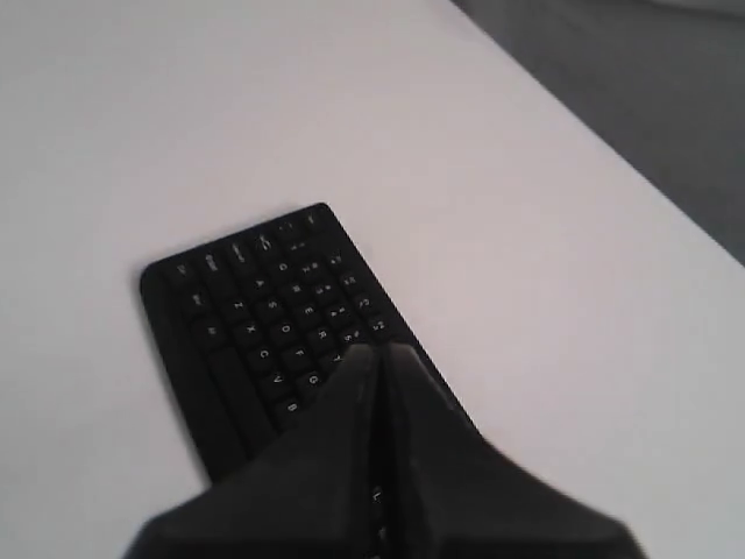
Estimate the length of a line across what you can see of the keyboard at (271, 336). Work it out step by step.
Real span ≈ 14.8 cm
Endpoints: (168, 379), (384, 290)
Span in the image = √((384 − 168)² + (379 − 290)²) = 234 px
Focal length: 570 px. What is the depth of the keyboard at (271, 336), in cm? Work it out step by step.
Distance = focal length × real span / span in the image = 570 × 14.8 / 234 = 36.1 cm
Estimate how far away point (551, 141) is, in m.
0.549
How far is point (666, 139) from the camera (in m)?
0.916
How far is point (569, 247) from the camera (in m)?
0.479
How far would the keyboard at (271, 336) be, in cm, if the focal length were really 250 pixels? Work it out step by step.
Distance = focal length × real span / span in the image = 250 × 14.8 / 234 = 15.8 cm
